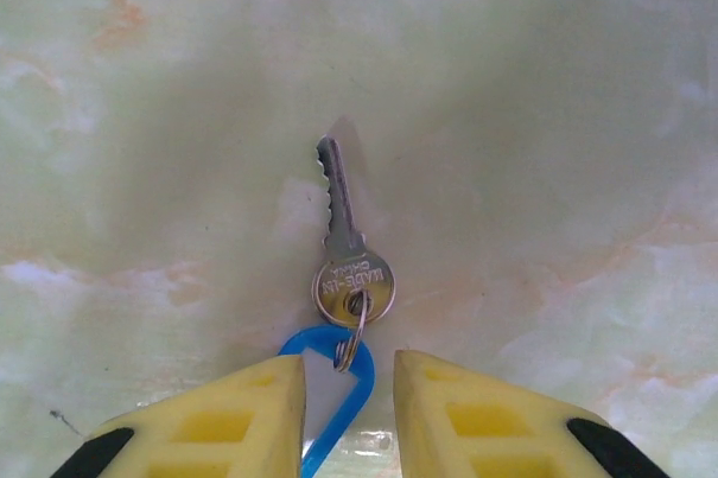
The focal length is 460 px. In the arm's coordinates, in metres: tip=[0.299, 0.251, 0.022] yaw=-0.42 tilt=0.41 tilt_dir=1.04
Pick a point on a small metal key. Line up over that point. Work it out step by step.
Small metal key: at (347, 265)
Going straight down, the gripper lands at: (348, 359)
Offset right in the image ≈ 0.001 m
Offset up in the image ≈ 0.020 m
Image right, in the arm's axes = (cos(yaw), sin(yaw)) = (cos(-0.42), sin(-0.42)) = (0.913, -0.408)
Image up, in the arm's axes = (-sin(yaw), cos(yaw)) = (0.408, 0.913)
Move = offset right × image right + offset up × image up = 0.001 × (0.913, -0.408) + 0.020 × (0.408, 0.913) = (0.009, 0.018) m
Goal = tip + move = (0.299, 0.251) + (0.009, 0.018) = (0.308, 0.269) m
Length of the move = √(0.009² + 0.018²) = 0.02012 m
Lined up already (within 0.02 m)? 0.02012 ≥ 0.02, so no
